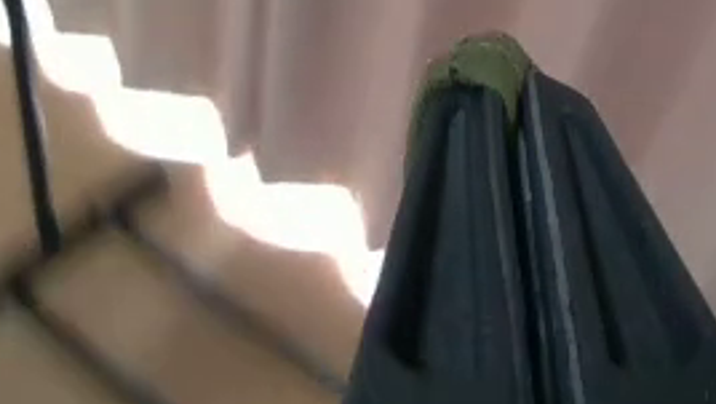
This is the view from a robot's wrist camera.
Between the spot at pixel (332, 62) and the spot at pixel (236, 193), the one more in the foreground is the spot at pixel (332, 62).
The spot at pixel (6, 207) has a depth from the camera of 1131 mm.
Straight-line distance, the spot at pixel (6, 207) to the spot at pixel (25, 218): 29 mm.
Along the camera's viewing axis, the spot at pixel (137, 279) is 1081 mm out.
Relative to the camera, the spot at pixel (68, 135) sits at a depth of 1216 mm.
